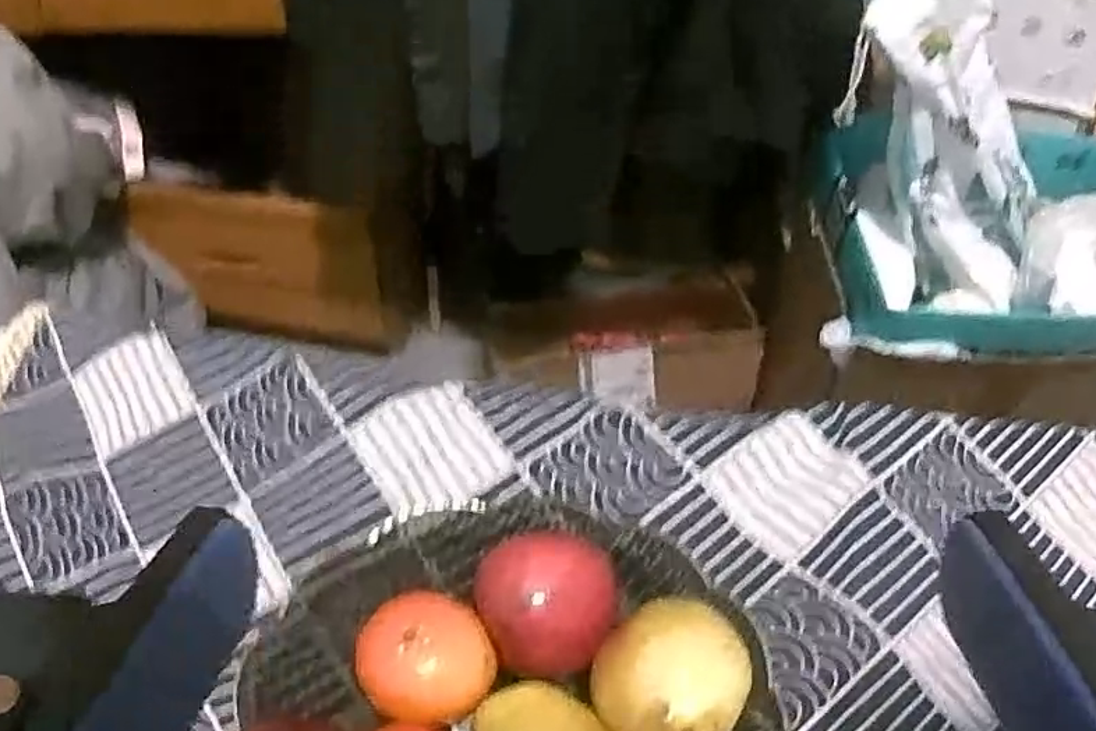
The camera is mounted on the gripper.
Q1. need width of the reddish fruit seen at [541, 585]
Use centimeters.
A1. Close to 6.4 cm.

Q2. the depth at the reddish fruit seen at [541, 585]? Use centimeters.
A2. Depth: 36.2 cm.

